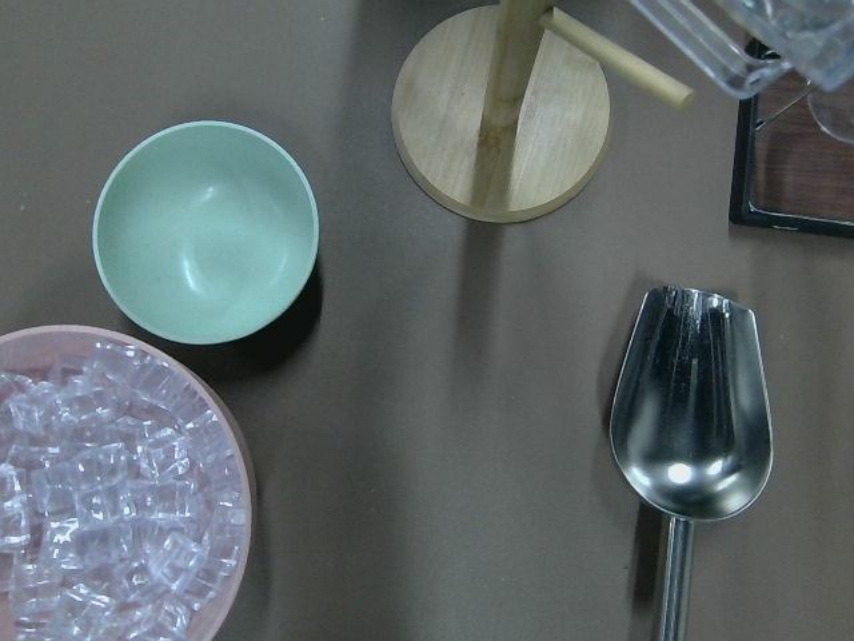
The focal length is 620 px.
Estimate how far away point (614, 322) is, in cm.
41.4
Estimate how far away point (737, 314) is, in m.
0.394
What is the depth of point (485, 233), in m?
0.421
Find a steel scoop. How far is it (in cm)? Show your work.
Location: (690, 414)
Endpoints: (615, 463), (771, 463)
Size in the image = 771 - 615 = 156 px
Physical size ≈ 9.3 cm
Depth = focal length · physical size / size in the image = 620 · 9.3 / 156 = 37.0 cm
